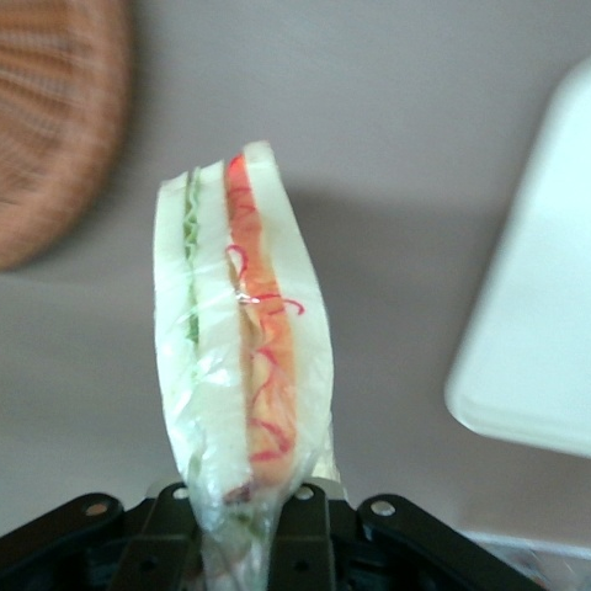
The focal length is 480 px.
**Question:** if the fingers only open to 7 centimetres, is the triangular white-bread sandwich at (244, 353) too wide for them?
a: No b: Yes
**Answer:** a: No

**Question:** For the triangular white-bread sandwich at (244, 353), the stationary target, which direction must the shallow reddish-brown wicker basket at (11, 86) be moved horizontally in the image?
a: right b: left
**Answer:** a: right

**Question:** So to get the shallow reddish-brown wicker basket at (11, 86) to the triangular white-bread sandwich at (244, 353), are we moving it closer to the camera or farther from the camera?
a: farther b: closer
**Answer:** b: closer

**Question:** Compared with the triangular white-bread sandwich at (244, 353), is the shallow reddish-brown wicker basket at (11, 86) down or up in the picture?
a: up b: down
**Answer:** a: up

